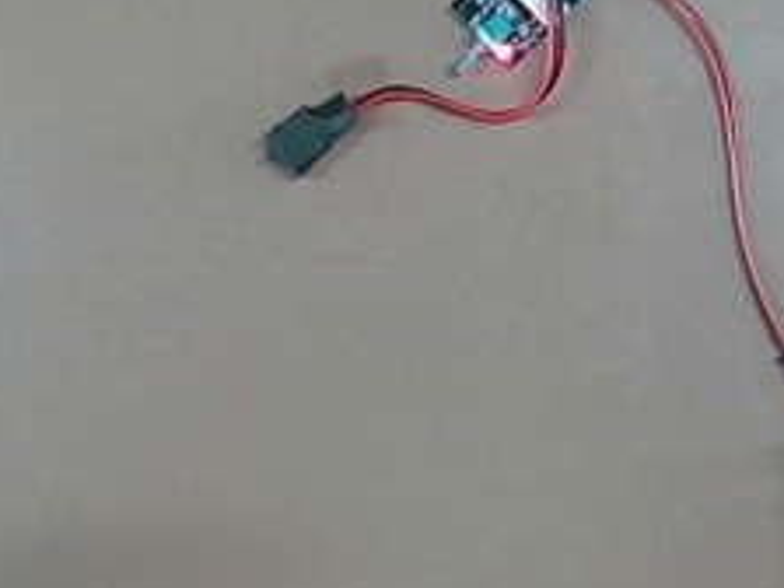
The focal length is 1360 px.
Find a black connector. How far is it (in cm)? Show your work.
Location: (302, 134)
Endpoints: (276, 164), (345, 95)
Size in the image = √((345 − 276)² + (164 − 95)²) = 98 px
Actual size ≈ 4.0 cm
Distance = focal length × actual size ÷ size in the image = 1360 × 4.0 ÷ 98 = 55.5 cm
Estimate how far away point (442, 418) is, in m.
0.572
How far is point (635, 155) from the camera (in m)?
0.555
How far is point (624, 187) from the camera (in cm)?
55.6
